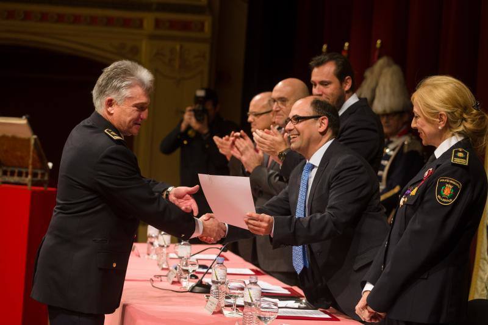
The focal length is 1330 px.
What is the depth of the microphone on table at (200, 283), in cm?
528.0
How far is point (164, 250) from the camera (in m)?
6.410
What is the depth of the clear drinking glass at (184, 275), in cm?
555.8
